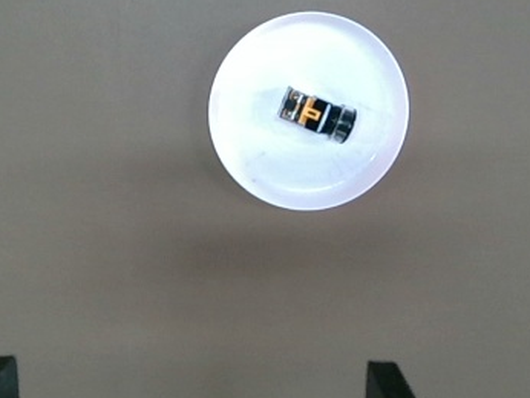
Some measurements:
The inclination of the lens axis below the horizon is 75°.
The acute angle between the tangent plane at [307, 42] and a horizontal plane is 4°.
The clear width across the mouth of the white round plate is 175 millimeters.
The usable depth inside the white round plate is 15 millimeters.
